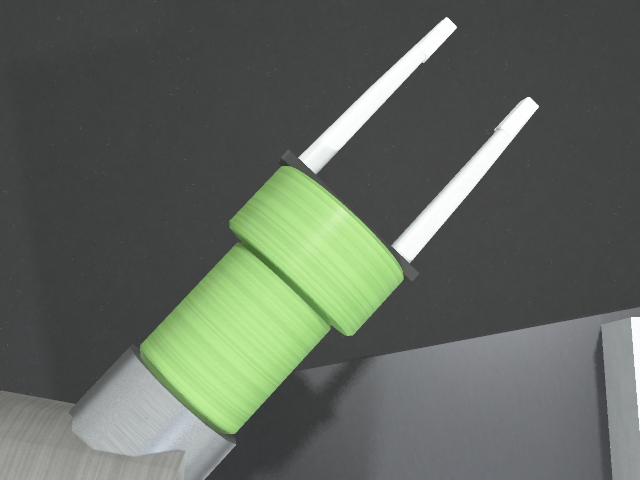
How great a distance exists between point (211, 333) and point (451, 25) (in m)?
0.191

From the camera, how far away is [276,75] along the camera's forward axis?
57.06 inches

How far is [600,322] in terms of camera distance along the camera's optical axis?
675 mm

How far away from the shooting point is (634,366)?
597mm

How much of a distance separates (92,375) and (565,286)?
72.8 centimetres

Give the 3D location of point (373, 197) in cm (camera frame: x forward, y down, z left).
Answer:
(141.2, -6.6, -8.3)

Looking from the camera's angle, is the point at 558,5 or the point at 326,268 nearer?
the point at 326,268

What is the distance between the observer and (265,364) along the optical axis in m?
0.415

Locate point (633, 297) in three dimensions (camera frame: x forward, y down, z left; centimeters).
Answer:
(137.0, 8.6, -47.0)

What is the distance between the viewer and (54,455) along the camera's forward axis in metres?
0.395

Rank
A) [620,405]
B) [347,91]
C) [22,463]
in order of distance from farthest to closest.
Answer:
[347,91], [620,405], [22,463]

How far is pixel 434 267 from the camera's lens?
139.0cm

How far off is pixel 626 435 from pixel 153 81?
1036 millimetres

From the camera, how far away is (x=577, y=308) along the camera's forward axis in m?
1.371

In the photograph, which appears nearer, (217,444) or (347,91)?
(217,444)

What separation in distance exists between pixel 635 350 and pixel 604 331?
69 mm

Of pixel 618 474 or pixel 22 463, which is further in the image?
pixel 618 474

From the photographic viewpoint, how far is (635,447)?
60.0 centimetres

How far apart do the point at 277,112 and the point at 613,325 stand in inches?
34.73

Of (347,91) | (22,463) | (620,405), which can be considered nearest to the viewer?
(22,463)

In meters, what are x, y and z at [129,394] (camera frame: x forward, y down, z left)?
(0.405, 0.069, 0.085)

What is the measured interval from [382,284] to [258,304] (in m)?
0.058

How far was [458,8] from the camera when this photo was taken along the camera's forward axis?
4.769 ft
